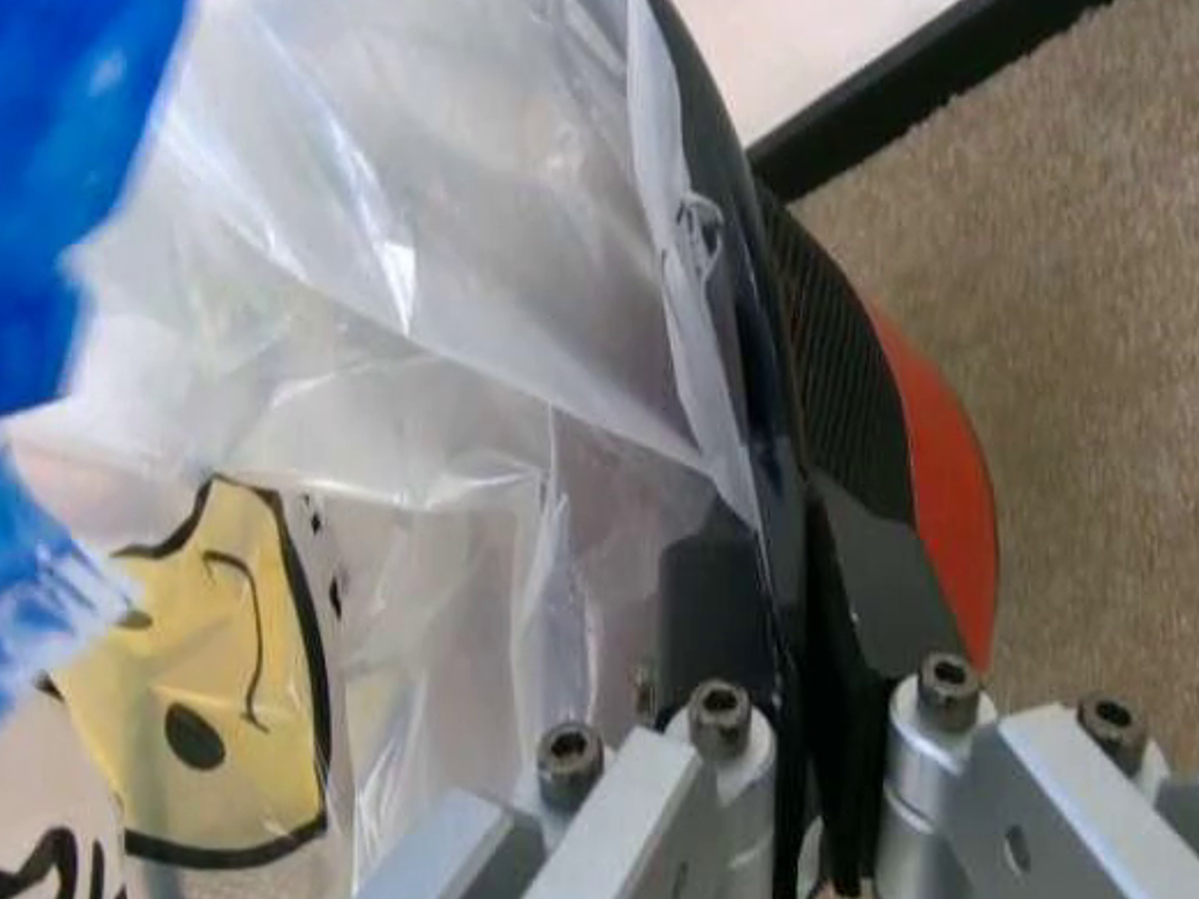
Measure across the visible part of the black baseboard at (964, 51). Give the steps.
True span ≈ 4.5 cm
Edge pixels: (941, 14), (982, 78)
Span in pixels = √((982 - 941)² + (78 - 14)²) = 76 px
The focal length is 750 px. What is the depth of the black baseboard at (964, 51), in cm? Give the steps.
Depth = focal length · true span / span in pixels = 750 · 4.5 / 76 = 44.4 cm
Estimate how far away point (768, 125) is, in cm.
48.1
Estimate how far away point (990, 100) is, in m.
0.456
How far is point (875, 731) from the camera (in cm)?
9.7
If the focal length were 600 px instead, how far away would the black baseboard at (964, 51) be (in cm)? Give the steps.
Depth = focal length · true span / span in pixels = 600 · 4.5 / 76 = 35.5 cm
